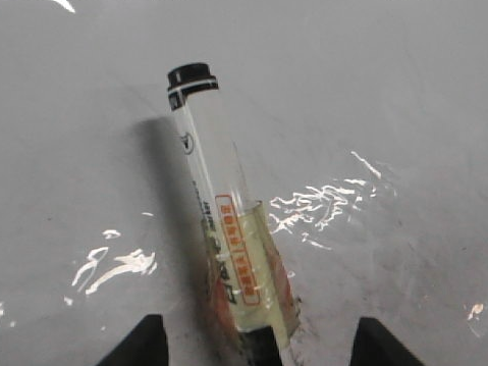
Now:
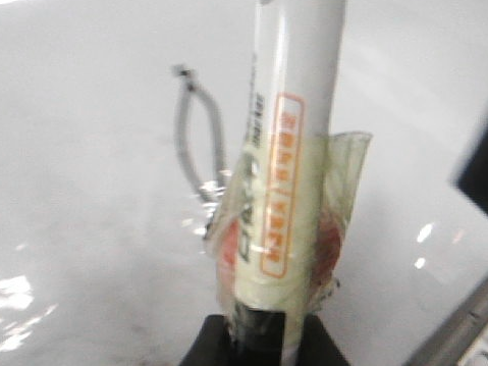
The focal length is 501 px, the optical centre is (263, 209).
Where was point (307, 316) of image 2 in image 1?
on the gripper
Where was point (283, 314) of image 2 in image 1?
moved
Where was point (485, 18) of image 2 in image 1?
out of view
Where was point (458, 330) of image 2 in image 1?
out of view
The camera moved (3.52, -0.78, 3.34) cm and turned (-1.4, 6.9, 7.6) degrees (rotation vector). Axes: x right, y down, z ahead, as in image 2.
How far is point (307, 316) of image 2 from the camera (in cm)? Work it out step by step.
Match in image 1: it moves with the camera, so can't triangulate
Depth ~ 11.0 cm
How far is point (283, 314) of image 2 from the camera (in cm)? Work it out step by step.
Match in image 1: it moved, so can't triangulate
Depth ~ 10.1 cm
